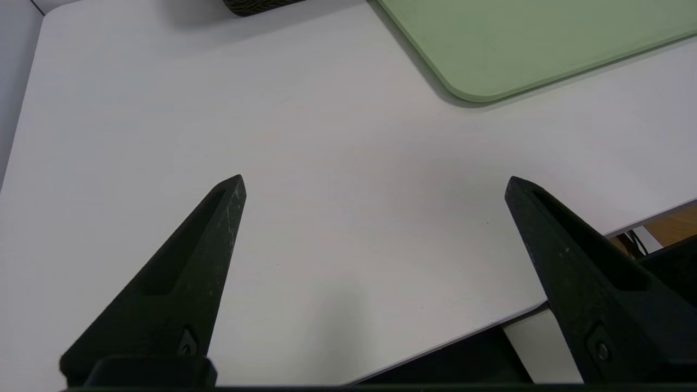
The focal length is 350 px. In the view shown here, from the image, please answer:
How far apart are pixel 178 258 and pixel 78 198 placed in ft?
0.999

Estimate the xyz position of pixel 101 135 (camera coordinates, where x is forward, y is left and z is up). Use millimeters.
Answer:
(354, 251, 64)

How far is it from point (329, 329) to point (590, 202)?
0.212 meters

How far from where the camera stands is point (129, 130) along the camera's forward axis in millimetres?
353

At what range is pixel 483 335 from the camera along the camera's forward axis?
0.219 meters

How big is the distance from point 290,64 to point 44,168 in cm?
26.3

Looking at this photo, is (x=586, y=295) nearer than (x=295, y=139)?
Yes

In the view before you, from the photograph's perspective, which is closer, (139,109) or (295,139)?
(295,139)

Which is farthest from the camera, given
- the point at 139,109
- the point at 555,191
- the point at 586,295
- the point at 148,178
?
the point at 139,109

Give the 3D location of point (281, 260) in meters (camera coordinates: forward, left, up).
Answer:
(0.260, 0.049, -0.046)

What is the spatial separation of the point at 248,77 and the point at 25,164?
0.234 metres

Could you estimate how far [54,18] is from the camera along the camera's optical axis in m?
0.493

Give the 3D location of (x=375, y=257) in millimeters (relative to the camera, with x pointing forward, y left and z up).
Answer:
(254, -20, -43)

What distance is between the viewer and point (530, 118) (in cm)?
30.9

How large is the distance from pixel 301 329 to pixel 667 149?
316 mm

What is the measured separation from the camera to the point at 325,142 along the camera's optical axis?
1.043 ft

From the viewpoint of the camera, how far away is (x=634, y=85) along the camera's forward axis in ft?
1.039

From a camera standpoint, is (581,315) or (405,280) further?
(405,280)

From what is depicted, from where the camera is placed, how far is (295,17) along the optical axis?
433 mm

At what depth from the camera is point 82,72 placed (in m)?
0.417

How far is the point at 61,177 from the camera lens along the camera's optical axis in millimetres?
328

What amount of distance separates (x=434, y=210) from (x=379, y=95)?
13.9 cm

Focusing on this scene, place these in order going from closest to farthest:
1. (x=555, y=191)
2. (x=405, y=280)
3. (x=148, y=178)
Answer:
(x=405, y=280)
(x=555, y=191)
(x=148, y=178)
